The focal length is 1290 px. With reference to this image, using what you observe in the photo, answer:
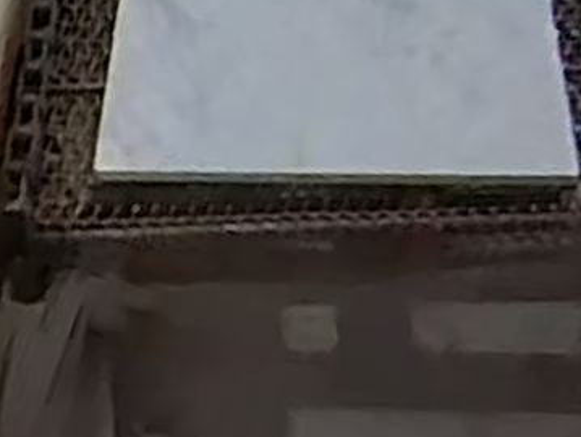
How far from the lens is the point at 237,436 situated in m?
1.509

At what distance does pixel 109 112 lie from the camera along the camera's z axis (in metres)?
0.819

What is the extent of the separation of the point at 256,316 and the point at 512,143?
0.756 meters

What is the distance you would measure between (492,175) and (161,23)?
25.3 centimetres

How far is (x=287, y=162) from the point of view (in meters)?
0.806

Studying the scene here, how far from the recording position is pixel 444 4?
91.2 cm

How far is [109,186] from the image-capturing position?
831mm

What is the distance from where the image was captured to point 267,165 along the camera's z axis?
80.8 centimetres

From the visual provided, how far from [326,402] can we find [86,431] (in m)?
0.286

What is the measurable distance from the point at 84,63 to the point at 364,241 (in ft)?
0.784

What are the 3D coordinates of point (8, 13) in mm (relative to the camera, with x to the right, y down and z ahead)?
(-199, -145, 901)

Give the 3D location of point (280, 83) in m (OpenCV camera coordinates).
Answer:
(-0.006, -0.089, 0.850)

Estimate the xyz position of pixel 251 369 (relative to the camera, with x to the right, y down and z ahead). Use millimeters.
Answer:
(-47, 180, 1551)

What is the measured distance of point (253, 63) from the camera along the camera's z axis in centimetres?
86.2

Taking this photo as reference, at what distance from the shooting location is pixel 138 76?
84.7 centimetres

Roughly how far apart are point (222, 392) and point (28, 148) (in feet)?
2.454

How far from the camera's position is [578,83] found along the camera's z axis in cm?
87.4

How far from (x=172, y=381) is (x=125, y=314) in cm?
9.5
